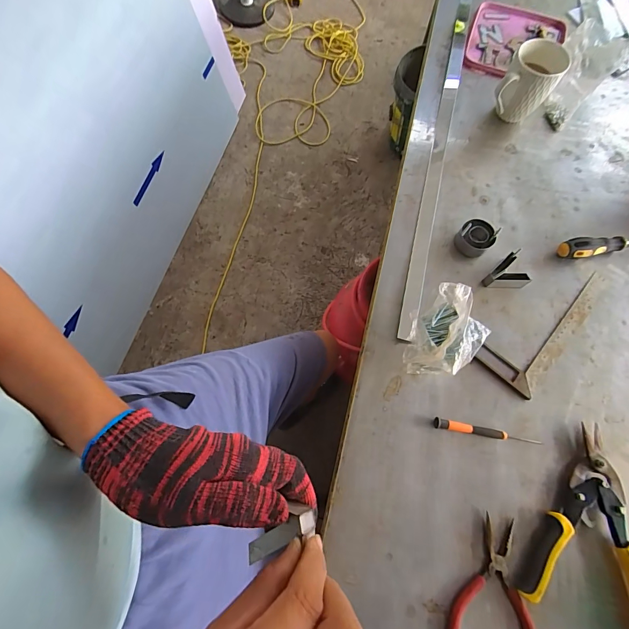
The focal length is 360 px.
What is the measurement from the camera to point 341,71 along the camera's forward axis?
1777 millimetres

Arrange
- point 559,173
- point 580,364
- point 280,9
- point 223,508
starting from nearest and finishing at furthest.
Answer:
point 223,508 → point 580,364 → point 559,173 → point 280,9

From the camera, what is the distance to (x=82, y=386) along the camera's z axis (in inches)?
10.57

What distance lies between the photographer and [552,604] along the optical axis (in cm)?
42.8

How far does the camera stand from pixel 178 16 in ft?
3.919

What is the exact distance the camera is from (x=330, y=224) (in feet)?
4.822

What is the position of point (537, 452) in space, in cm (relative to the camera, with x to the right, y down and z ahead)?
(29.9, 18.5, 48.3)

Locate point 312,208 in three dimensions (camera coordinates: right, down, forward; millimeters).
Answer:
(-8, -439, 1489)

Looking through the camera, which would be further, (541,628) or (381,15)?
(381,15)

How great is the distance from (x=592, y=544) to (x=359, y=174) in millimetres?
1424

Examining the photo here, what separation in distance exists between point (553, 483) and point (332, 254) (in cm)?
109.3

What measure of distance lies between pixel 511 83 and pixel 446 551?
71.2cm

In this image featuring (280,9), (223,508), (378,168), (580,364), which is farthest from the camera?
(280,9)

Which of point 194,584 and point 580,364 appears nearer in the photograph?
point 194,584

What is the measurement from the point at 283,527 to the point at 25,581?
0.506 feet

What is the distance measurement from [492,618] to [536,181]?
65.2 centimetres

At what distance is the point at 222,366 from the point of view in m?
0.527

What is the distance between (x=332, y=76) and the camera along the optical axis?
173.6 centimetres

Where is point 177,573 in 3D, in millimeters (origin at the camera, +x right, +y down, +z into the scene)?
(-142, 268, 372)

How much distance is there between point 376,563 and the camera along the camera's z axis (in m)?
0.439

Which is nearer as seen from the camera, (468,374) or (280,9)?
(468,374)

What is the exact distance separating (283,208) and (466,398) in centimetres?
117.0

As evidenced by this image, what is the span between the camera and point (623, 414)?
0.505m
